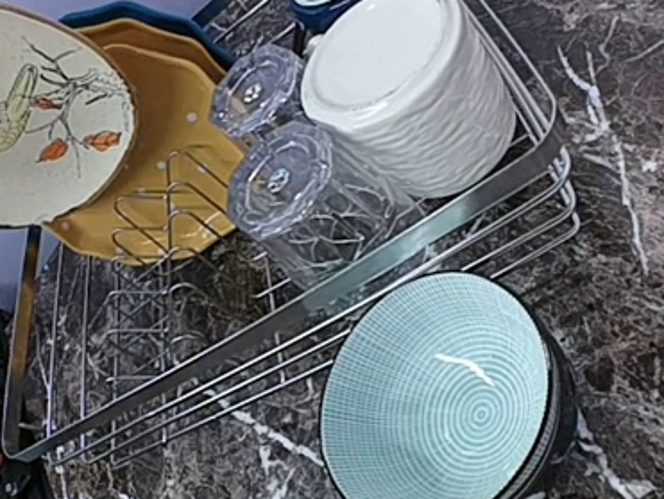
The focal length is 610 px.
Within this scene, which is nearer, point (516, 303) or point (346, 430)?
point (516, 303)

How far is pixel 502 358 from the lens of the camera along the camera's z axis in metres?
0.251

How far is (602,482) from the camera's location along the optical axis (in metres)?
0.256

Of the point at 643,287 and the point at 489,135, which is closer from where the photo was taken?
the point at 643,287

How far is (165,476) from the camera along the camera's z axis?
421mm

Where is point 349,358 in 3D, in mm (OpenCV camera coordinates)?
(9, 51, 288)

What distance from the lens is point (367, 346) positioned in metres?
0.290

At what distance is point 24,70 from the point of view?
0.342 m

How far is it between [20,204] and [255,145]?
0.684 ft

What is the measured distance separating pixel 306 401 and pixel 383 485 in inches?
4.88

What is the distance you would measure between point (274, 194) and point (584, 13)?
25.2 cm

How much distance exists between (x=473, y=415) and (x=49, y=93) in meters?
0.319

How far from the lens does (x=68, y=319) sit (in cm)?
60.9

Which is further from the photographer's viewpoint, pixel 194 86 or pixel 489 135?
pixel 194 86

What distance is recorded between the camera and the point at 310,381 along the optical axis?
0.385m

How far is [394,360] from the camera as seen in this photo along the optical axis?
295mm

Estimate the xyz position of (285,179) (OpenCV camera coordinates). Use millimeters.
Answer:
(-23, -35, 304)

